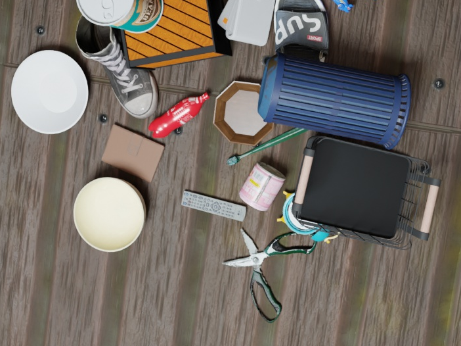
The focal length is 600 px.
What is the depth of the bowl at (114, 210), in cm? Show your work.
Edges: (109, 176), (109, 252)
Real span across the view ≈ 15.6 cm
Span in pixels = 252 - 176 = 76 px
Depth = focal length * real span / span in pixels = 600 * 15.6 / 76 = 123.2 cm
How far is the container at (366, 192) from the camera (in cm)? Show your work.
Edges: (299, 174), (435, 206)
Real span across the view ≈ 25.3 cm
Span in pixels = sqrt((435 - 299)^2 + (206 - 174)^2) = 140 px
Depth = focal length * real span / span in pixels = 600 * 25.3 / 140 = 108.4 cm
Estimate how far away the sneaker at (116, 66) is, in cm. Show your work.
Edges: (80, 17), (154, 112)
Real span across the view ≈ 24.1 cm
Span in pixels = sqrt((154 - 80)^2 + (112 - 17)^2) = 120 px
Depth = focal length * real span / span in pixels = 600 * 24.1 / 120 = 120.5 cm
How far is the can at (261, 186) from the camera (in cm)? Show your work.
Edges: (273, 167), (250, 207)
Real span across the view ≈ 8.9 cm
Span in pixels = sqrt((273 - 250)^2 + (207 - 167)^2) = 46 px
Depth = focal length * real span / span in pixels = 600 * 8.9 / 46 = 116.1 cm
